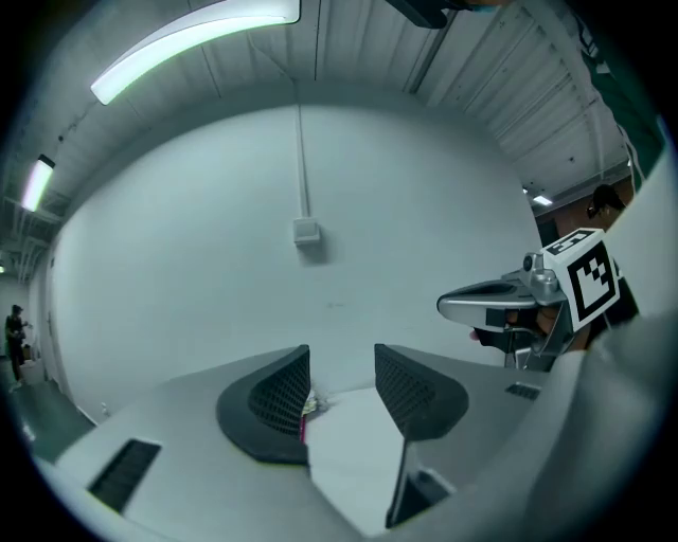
The scene depth at the spot at pixel (277,246) is 54 centimeters.
The camera is separated from the spot at pixel (196,336) by 45 centimeters.
The estimated depth of the spot at pixel (406,224) from the camera is 61 centimeters.
The range from the camera to the spot at pixel (336,199) is 59 centimeters.
Relative to the camera, the spot at pixel (282,143) sits at a depth of 60 centimeters.
Between the spot at pixel (336,199) and the spot at pixel (282,143), the distance is 40 centimeters.
Straight-line distance, the spot at pixel (196,336) to the spot at pixel (406,224): 92 centimeters.
